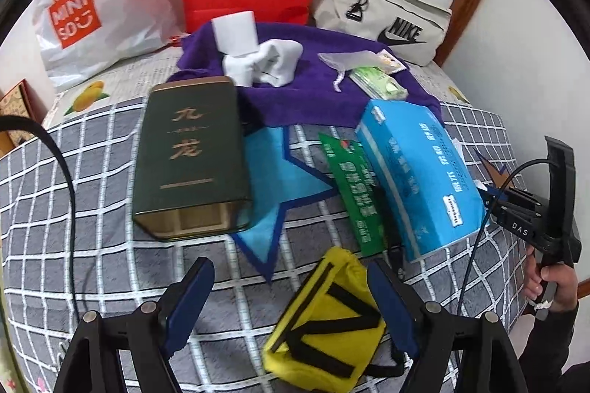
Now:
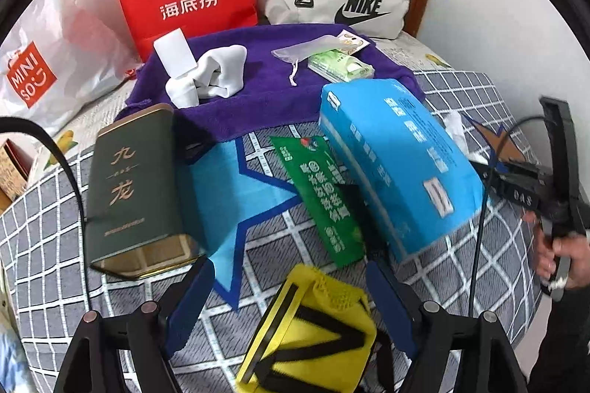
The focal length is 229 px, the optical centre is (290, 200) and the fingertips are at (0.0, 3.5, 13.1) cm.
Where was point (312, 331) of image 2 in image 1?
[338, 308]
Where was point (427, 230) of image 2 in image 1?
[441, 233]
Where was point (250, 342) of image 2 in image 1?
[282, 313]
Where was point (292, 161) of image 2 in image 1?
[334, 158]
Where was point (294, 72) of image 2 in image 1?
[339, 79]
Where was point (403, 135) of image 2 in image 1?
[431, 156]
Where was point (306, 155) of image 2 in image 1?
[345, 155]
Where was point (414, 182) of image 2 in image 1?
[436, 195]
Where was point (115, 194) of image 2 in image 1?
[176, 150]
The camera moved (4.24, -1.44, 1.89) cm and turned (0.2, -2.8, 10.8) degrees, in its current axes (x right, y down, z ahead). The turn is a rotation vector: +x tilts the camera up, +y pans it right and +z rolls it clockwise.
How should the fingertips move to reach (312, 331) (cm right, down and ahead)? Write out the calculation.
Match in image 1: (338, 308)
Lens distortion: too large to triangulate
Depth ~ 12.7 cm
Right of the camera ~ 1.4 cm
Down from the camera ~ 8.3 cm
Offset = (right, down, depth) - fingertips = (1.4, 8.3, 12.7) - (0.0, 3.5, 13.1) = (1.4, 4.8, -0.4) cm
Between the fingers? no
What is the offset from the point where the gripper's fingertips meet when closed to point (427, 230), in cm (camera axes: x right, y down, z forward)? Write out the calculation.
Match in image 1: (441, 233)
Lens distortion: too large to triangulate
Depth ~ 12.2 cm
Right of the camera ~ 8.4 cm
Down from the camera ~ 1.9 cm
Offset = (right, down, depth) - fingertips = (8.4, 1.9, 12.2) - (0.0, 3.5, 13.1) = (8.4, -1.6, -0.9) cm
Between the fingers? no
